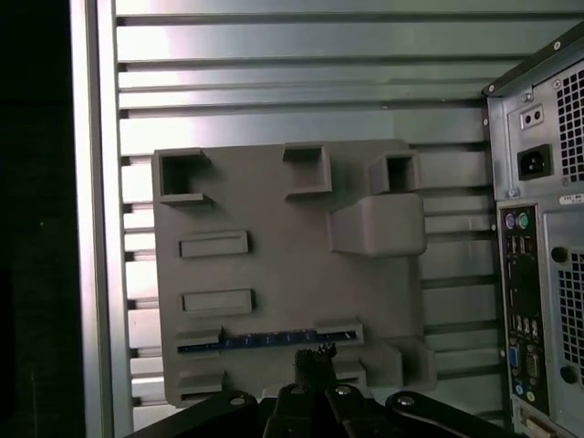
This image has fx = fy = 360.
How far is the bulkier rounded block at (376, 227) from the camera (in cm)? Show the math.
Actual size ≈ 2.8 cm
Opposite edges: (375, 195), (377, 257)
Size in pixels = sqrt((377 - 375)^2 + (257 - 195)^2) = 62 px
Depth = focal length * actual size / size in pixels = 360 * 2.8 / 62 = 16.3 cm
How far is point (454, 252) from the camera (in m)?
0.316
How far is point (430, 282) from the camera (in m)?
0.315
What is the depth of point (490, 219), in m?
0.319
